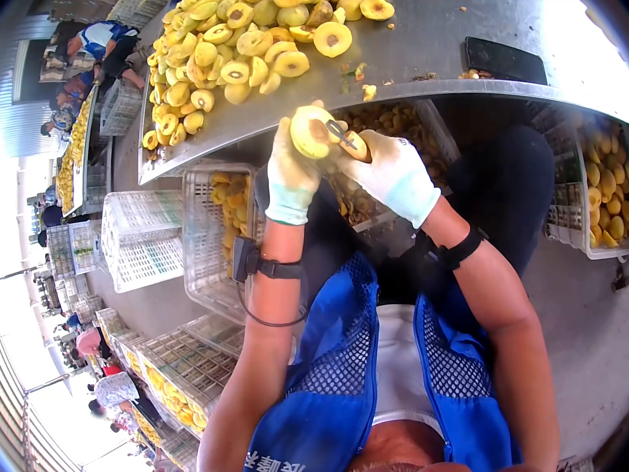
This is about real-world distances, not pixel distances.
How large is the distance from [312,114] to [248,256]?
22.4cm

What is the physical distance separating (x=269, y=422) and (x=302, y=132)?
1.073ft

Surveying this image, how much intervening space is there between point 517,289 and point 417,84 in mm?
321

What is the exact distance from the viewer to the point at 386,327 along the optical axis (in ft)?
1.023

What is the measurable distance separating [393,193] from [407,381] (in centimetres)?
21.2

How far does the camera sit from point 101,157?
5.929 feet

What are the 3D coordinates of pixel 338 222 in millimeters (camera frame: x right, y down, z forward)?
(44, -25, 445)

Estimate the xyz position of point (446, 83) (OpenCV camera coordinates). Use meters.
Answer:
(0.198, -0.228, 0.266)

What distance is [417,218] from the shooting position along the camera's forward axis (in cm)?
26.1

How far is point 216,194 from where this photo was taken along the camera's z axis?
35.01 inches

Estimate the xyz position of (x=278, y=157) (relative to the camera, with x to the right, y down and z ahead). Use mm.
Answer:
(-47, -103, 303)

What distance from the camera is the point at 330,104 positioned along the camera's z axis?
1.310 feet

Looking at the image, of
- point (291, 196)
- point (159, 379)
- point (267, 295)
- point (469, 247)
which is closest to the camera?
point (469, 247)

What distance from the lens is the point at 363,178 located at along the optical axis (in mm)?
281

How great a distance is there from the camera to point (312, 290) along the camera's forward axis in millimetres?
434

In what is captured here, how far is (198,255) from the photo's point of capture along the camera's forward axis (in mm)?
913

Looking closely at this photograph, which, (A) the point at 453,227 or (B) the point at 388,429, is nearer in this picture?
(B) the point at 388,429

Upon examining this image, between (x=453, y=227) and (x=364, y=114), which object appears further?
(x=364, y=114)

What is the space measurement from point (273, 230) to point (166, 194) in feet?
3.157

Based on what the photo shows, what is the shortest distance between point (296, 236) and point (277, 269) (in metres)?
0.057

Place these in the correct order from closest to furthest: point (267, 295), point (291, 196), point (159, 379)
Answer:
point (291, 196), point (267, 295), point (159, 379)

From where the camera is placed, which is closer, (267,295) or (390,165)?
(390,165)

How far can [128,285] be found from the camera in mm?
837
